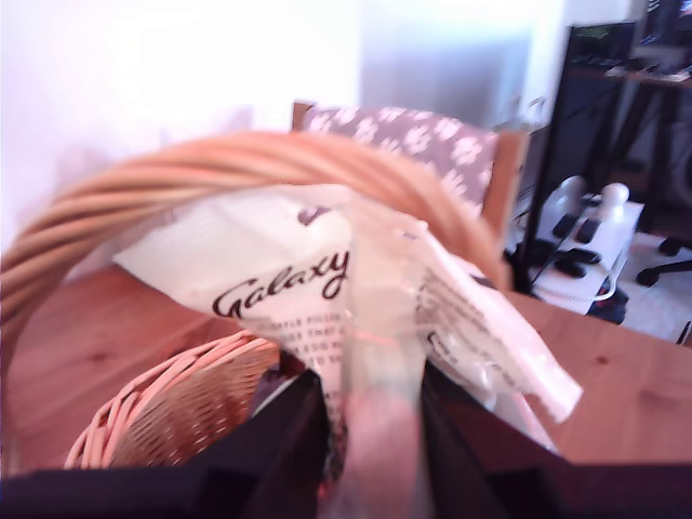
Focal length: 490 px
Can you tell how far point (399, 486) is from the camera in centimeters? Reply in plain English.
9.4 cm or so.
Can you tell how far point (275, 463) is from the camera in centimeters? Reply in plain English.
8.0 cm or so.
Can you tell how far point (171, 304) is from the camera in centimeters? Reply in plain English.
51.4 cm or so.
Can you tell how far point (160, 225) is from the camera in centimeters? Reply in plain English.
11.5 cm or so.
